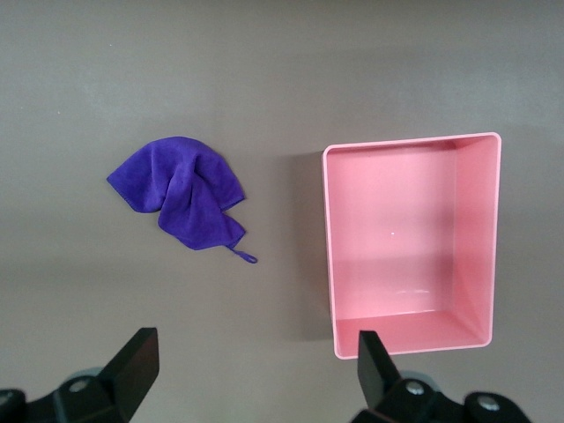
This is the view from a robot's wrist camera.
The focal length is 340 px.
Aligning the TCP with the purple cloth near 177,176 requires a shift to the left.
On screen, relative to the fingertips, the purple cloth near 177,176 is higher.
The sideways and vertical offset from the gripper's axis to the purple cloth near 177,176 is 15 centimetres to the left and 7 centimetres up.
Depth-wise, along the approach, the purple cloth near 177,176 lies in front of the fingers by 38 centimetres.
